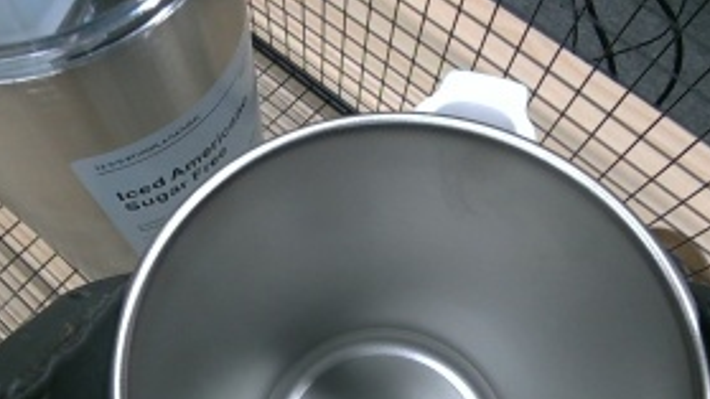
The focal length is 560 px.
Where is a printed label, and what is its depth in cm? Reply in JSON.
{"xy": [146, 176], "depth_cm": 13.7}
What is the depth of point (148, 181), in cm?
13.8
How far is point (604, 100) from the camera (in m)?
0.318
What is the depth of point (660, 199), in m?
0.300
